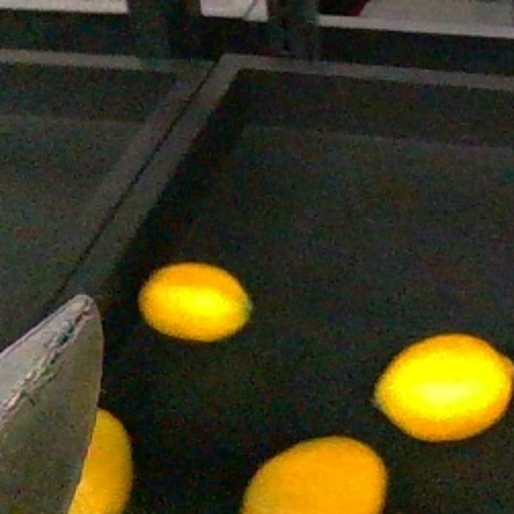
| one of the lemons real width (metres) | 0.081 |
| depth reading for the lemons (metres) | 0.515 |
